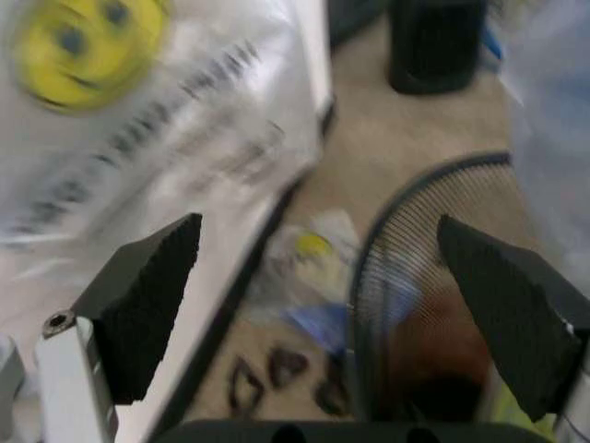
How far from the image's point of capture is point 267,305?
490mm

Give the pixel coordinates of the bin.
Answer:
(432, 305)

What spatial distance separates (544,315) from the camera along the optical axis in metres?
0.075

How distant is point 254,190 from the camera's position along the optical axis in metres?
0.309

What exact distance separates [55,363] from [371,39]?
1078 mm

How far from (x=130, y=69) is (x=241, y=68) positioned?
0.089 meters

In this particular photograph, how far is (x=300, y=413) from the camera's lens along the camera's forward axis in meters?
0.404

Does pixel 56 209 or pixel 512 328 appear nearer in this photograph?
pixel 512 328

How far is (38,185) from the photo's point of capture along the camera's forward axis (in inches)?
7.41

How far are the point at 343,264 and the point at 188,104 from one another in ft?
0.899

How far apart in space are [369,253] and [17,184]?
234 millimetres

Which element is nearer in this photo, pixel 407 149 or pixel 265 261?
pixel 265 261

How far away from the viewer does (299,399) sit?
1.350 ft

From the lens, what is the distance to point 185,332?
405mm

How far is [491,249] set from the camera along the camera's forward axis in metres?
0.095

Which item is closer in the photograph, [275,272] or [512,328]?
[512,328]

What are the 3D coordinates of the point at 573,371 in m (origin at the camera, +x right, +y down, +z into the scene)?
(0.066, 0.026, 0.071)

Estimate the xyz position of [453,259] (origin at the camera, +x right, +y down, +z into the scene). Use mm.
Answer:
(61, 10, 115)
